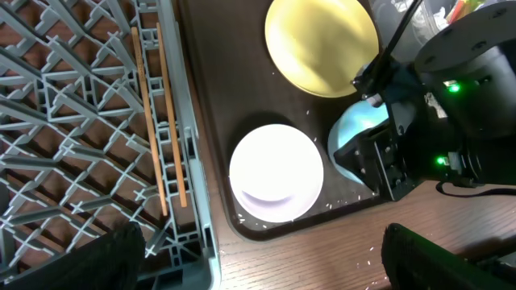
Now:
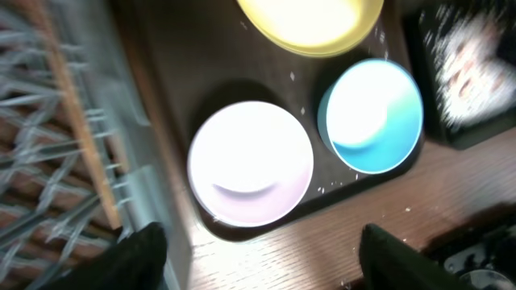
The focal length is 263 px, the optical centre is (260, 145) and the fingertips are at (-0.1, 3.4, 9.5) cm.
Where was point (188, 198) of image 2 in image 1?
[220, 201]
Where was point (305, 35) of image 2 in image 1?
[319, 83]
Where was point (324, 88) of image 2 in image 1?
[332, 123]
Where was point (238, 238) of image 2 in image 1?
[258, 239]
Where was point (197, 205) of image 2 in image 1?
[229, 206]
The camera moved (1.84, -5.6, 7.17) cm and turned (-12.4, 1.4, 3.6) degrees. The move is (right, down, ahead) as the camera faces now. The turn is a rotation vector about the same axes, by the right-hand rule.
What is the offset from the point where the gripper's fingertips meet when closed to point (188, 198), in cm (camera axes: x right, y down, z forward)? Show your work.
Same point in image 1: (220, 201)
Lens distortion: small
Corrected for the turn = (220, 201) rotated by (12.4, -1.4, -3.6) degrees = (216, 146)
Parallax in y = 146 − 198 = -52 px
Pixels from centre = 146 − 145 = 1 px
Depth = (focal length × move down − pixels from centre × move ahead) ÷ parallax = (263 × (-5.6) − 1 × 7.17) ÷ (-52) = (-1472.8 − 7.17) ÷ (-52) = -1479.97 ÷ (-52) = 28.5 cm
Right of the camera = (x − centre x) × depth ÷ focal length = (188 − 260) × 28.5 ÷ 263 = -7.8 cm
Down from the camera = (y − centre y) × depth ÷ focal length = (198 − 145) × 28.5 ÷ 263 = 5.7 cm
From the fingertips = (right, down, depth) − fingertips = (-7.8, 5.7, 28.5) − (-0.1, 3.4, 9.5) = (-7.7, 2.3, 19.0) cm
Between the fingers? no
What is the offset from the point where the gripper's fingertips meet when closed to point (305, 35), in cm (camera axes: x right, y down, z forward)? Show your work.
Same point in image 1: (319, 83)
Lens distortion: small, but there's too little parallax to triangulate reliably
Depth by eye ≈ 29.6 cm
Right of the camera = (x − centre x) × depth ÷ focal length = (305 − 260) × 29.6 ÷ 263 = 5.1 cm
Down from the camera = (y − centre y) × depth ÷ focal length = (35 − 145) × 29.6 ÷ 263 = -12.4 cm
From the fingertips = (right, down, depth) − fingertips = (5.1, -12.4, 29.6) − (-0.1, 3.4, 9.5) = (5.2, -15.8, 20.1) cm
Between the fingers? no
